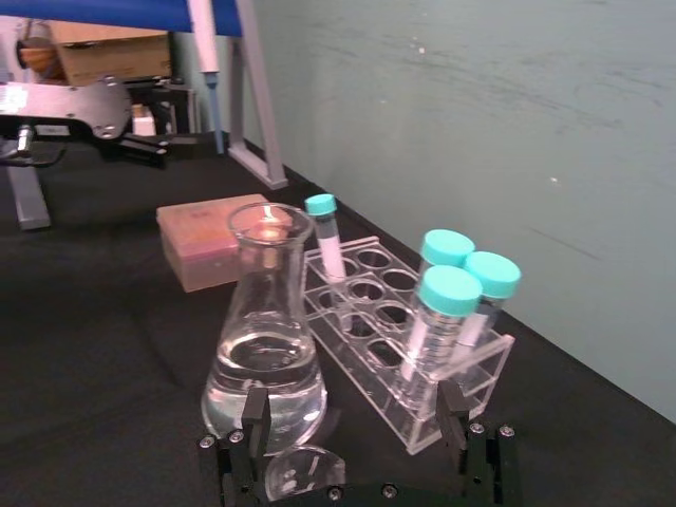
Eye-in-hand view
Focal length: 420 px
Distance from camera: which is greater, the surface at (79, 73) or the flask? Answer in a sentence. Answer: Of the surface at (79, 73) and the flask, the more distant from the viewpoint is the surface at (79, 73).
